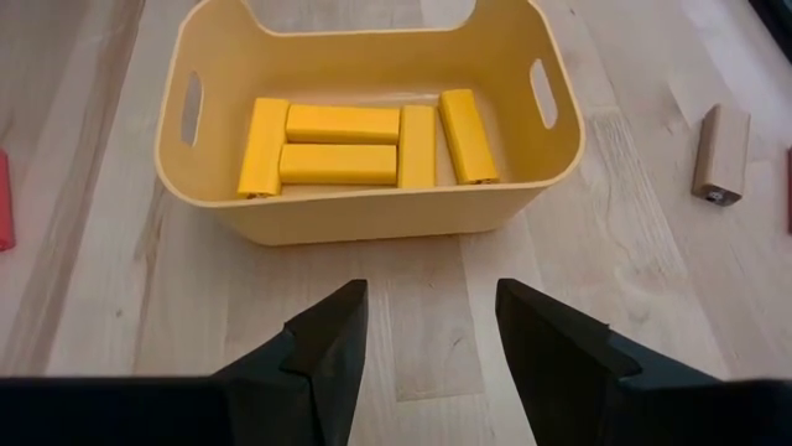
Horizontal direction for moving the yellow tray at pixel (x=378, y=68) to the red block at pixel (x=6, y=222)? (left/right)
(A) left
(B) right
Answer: A
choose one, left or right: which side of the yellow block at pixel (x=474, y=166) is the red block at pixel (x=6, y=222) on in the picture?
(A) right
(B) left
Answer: B
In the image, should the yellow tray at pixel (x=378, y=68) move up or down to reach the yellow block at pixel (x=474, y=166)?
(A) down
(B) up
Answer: A
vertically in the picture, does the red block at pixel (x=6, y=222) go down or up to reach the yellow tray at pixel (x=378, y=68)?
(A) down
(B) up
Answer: B
